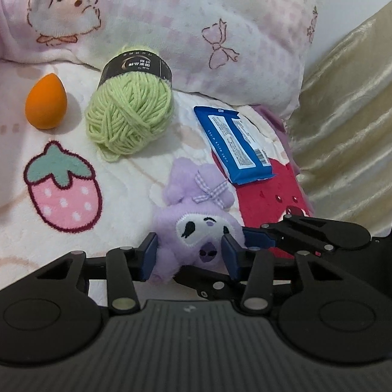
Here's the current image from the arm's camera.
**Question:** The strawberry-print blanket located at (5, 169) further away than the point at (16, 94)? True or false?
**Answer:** False.

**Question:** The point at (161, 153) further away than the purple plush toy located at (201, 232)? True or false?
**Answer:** True.

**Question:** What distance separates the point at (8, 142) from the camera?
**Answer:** Approx. 13 cm.

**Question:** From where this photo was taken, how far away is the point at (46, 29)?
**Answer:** Approx. 14 cm.

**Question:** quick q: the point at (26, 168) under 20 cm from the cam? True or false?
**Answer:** True.

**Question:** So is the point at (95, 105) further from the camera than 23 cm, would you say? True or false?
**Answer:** False.

